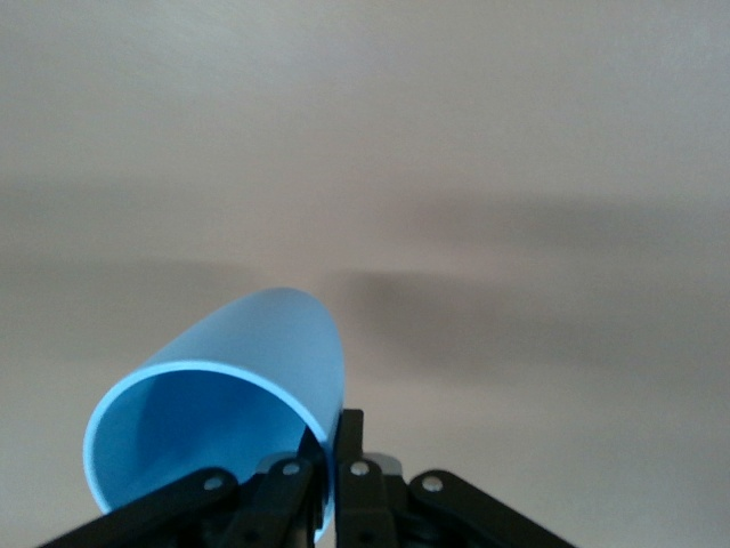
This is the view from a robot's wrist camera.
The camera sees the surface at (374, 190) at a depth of 0.297m.
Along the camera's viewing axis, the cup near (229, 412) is 0.193m out.
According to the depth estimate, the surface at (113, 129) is 0.295m from the camera.
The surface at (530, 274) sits 0.310m from the camera.
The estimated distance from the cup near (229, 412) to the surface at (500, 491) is 0.284m.
